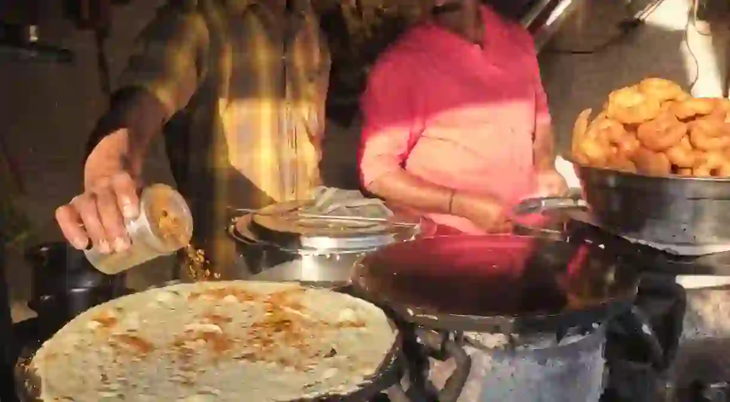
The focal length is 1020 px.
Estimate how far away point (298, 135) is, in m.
2.582
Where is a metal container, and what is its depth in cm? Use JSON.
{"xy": [313, 251], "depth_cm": 196.2}
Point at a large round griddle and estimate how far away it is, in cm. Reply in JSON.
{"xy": [499, 283], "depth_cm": 172.7}
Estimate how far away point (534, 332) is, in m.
1.545
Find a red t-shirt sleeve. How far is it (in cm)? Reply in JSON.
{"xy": [386, 120], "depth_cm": 259.6}
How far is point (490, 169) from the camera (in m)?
2.653
